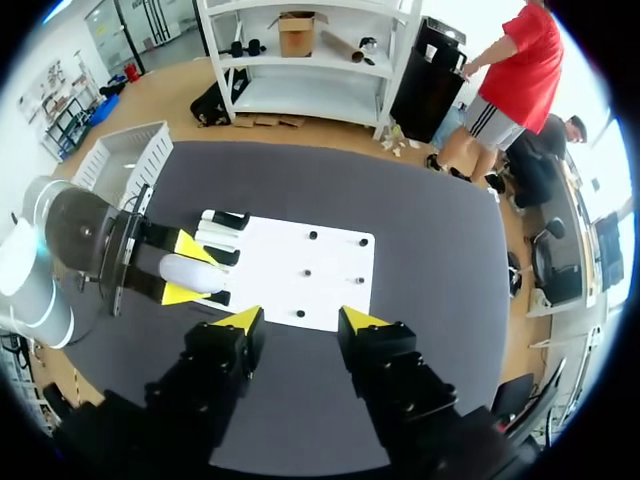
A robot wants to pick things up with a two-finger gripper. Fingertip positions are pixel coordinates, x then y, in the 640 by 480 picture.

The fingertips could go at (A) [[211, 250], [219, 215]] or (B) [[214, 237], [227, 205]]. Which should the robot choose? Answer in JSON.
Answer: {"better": "B", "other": "blocked"}

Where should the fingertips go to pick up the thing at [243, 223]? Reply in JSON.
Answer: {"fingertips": [[230, 235], [237, 211]]}

